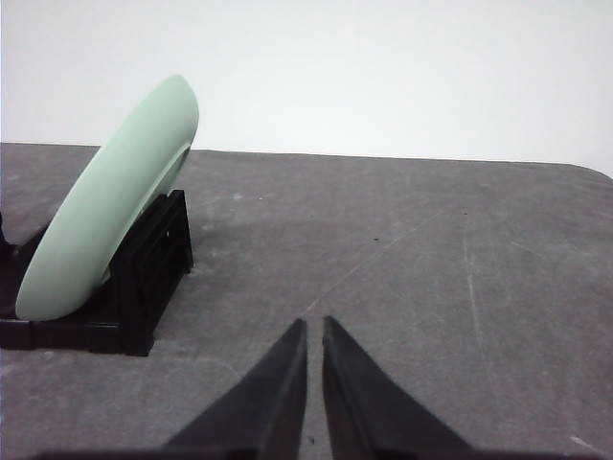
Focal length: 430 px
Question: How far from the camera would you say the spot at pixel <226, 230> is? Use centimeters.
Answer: 47 centimeters

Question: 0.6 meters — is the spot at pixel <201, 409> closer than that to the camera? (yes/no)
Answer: yes

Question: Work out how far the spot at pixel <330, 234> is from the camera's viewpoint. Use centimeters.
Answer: 47 centimeters

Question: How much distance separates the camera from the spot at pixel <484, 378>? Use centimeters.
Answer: 29 centimeters

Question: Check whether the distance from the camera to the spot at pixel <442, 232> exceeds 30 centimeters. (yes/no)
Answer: yes

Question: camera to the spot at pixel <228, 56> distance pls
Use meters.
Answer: 0.66 meters

